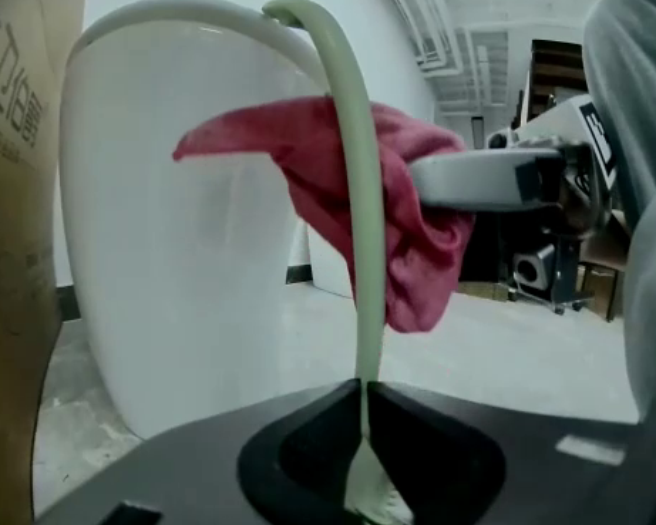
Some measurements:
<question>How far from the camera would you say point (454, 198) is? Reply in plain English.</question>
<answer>The distance from the camera to point (454, 198) is 8.6 cm.</answer>
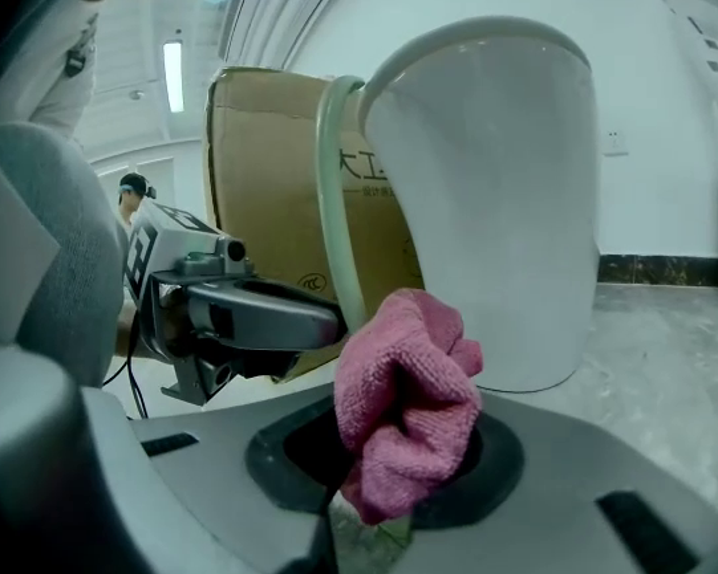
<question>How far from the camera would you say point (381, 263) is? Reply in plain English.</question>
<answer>The distance from the camera to point (381, 263) is 49.8 cm.</answer>
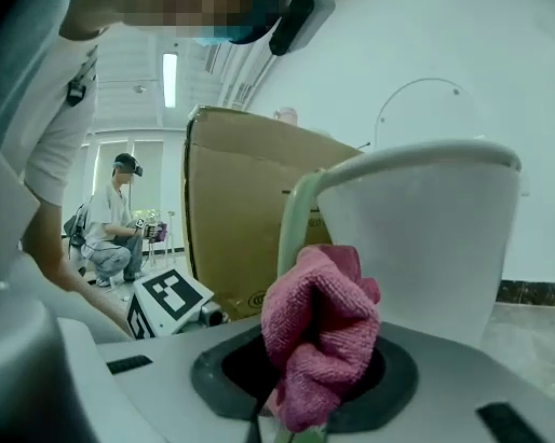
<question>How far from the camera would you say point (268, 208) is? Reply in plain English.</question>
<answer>The distance from the camera to point (268, 208) is 41.4 cm.</answer>
